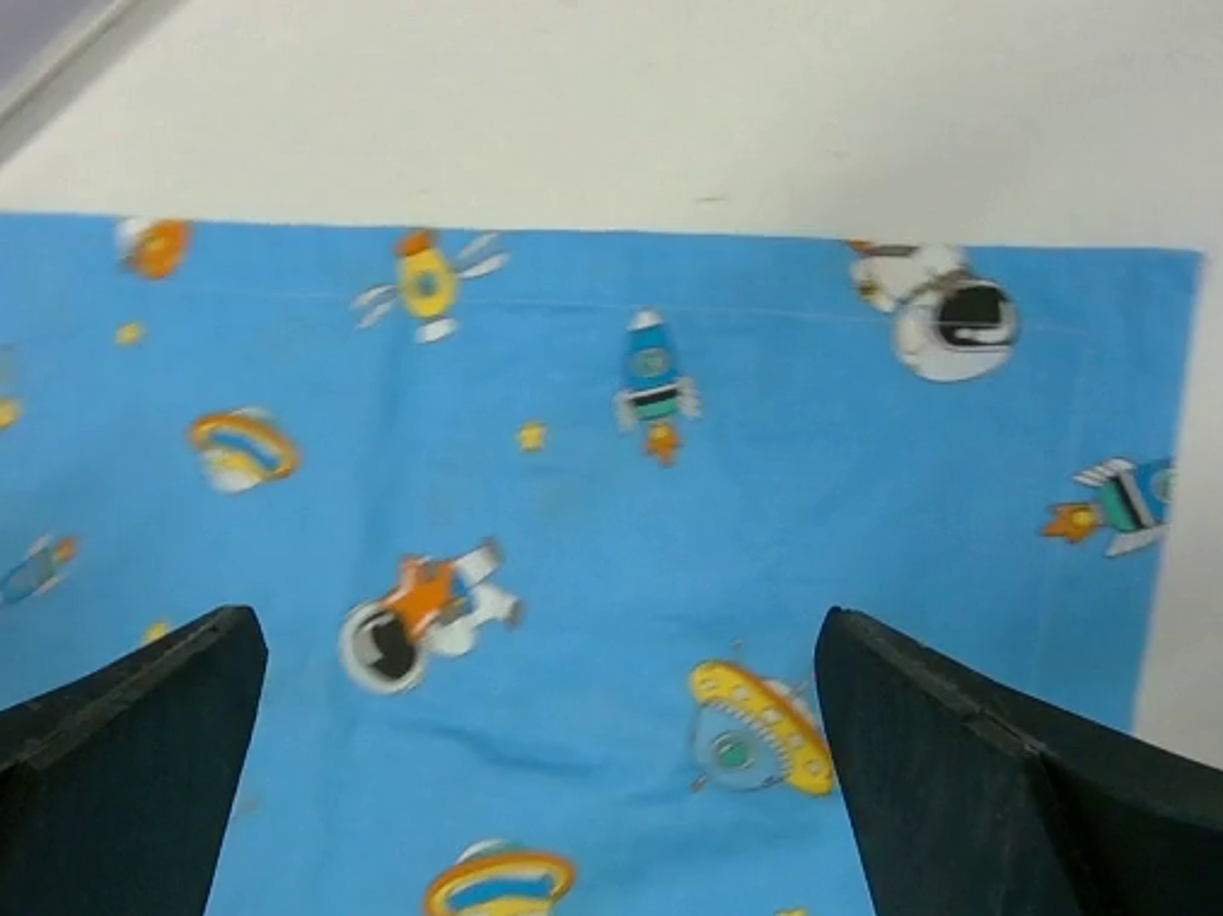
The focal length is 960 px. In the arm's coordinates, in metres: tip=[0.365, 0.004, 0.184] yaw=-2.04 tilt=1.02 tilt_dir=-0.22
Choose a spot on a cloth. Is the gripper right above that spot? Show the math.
Cloth: at (566, 547)
Spot straight below the gripper: (743, 615)
Error right in the image: about -0.063 m
Error up in the image: about 0.024 m
Image right, in the arm's axes = (cos(yaw), sin(yaw)) = (cos(-2.04), sin(-2.04)) = (-0.452, -0.892)
Image up, in the arm's axes = (-sin(yaw), cos(yaw)) = (0.892, -0.452)
Move = error right * image right + error up * image up = -0.063 * (-0.452, -0.892) + 0.024 * (0.892, -0.452) = (0.050, 0.045) m
Goal = tip + move = (0.365, 0.004) + (0.050, 0.045) = (0.415, 0.049) m
Length of the move = sqrt(0.050^2 + 0.045^2) = 0.067 m
Lined up (within 0.02 m)? 0.067 >= 0.02, so no
